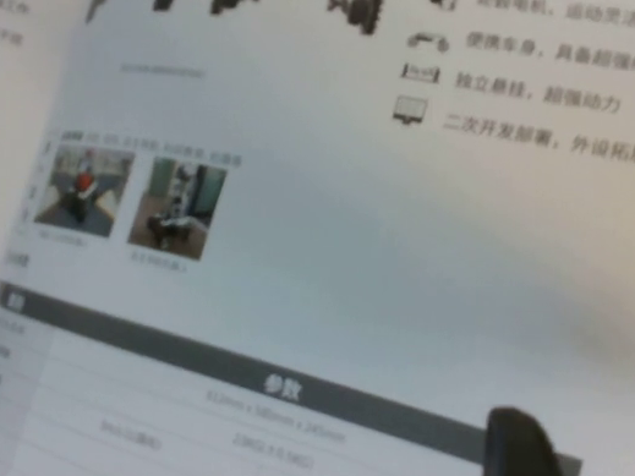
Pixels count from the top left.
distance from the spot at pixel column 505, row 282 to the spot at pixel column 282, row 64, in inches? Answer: 3.3
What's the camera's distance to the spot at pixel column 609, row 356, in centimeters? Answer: 16.0
